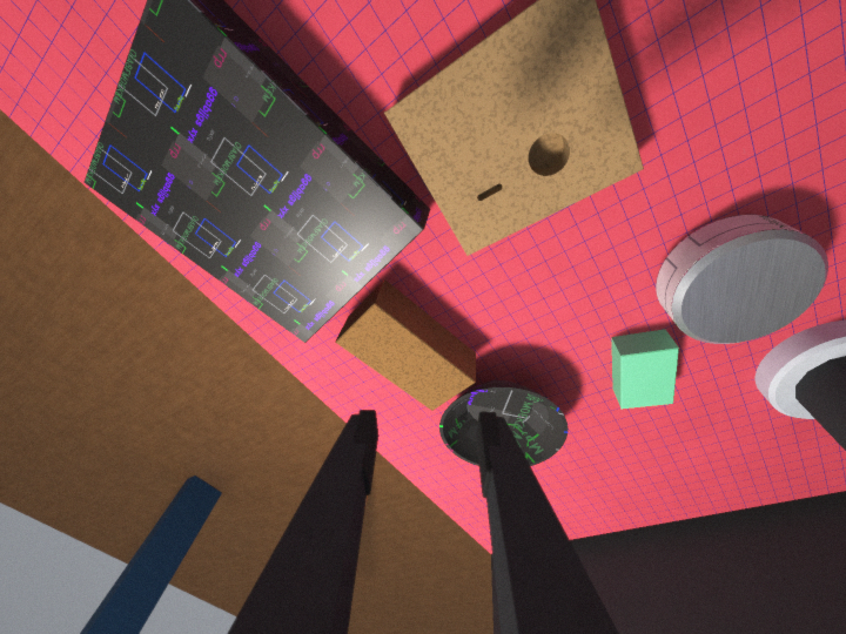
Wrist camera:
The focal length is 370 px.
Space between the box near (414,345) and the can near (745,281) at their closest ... 0.15 m
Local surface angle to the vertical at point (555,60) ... 90 degrees
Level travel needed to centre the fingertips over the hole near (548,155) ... 0.08 m
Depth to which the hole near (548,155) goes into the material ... 0.02 m
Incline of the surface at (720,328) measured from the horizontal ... 0 degrees
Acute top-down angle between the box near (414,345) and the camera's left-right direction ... 42 degrees
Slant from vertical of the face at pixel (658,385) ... 90 degrees
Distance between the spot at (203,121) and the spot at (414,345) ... 0.19 m
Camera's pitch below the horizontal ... 55 degrees
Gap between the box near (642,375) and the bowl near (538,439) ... 0.05 m
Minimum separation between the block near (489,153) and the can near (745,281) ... 0.07 m
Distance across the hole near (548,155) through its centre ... 0.02 m
